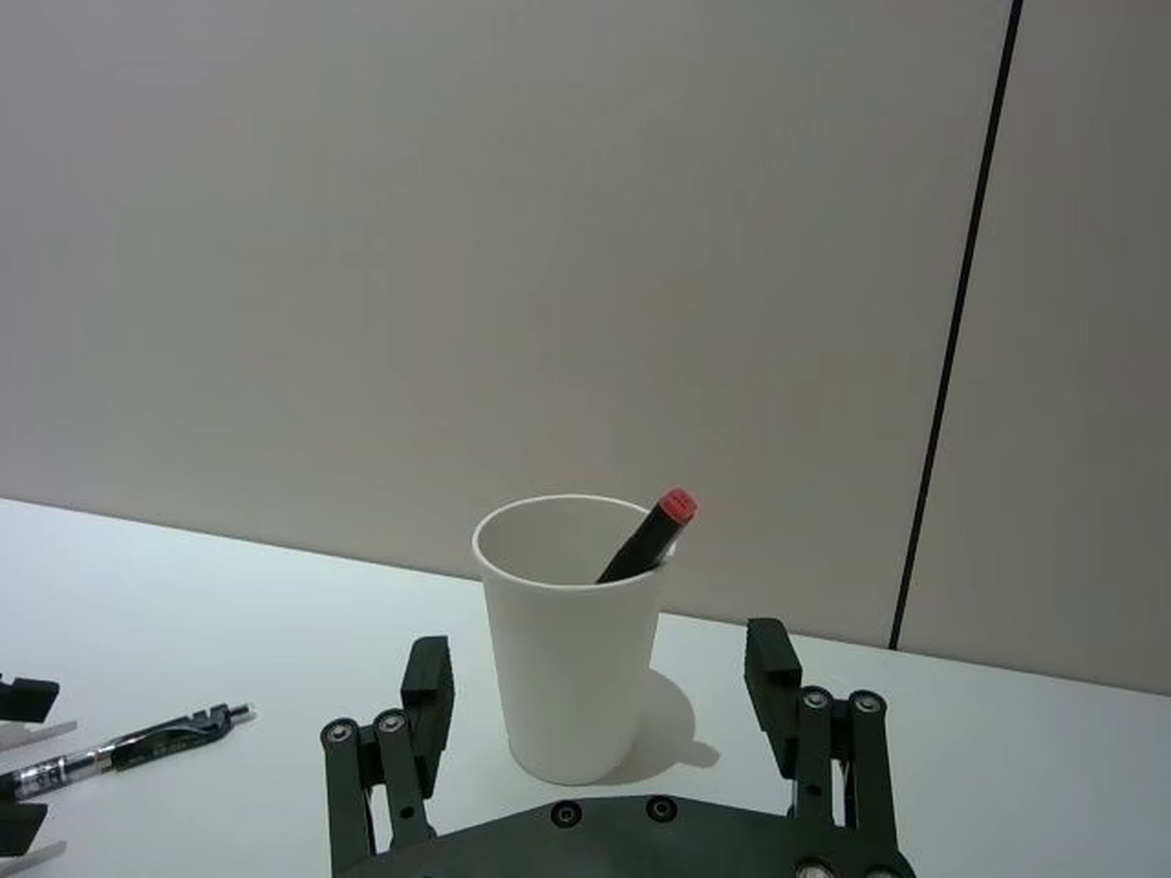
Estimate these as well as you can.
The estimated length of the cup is 12.5cm.
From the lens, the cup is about 27.5cm away.
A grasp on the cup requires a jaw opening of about 6.6cm.
